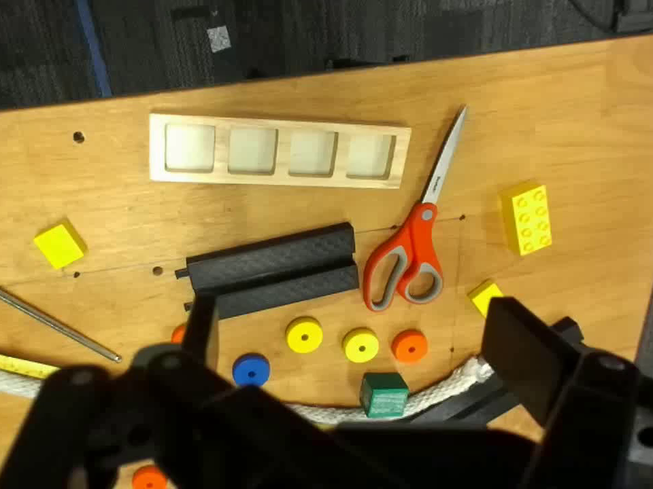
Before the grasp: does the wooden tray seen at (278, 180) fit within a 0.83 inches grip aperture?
No
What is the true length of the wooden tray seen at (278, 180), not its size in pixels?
Approximately 8.5 inches
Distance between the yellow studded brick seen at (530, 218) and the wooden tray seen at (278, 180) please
Approximately 9.5 inches
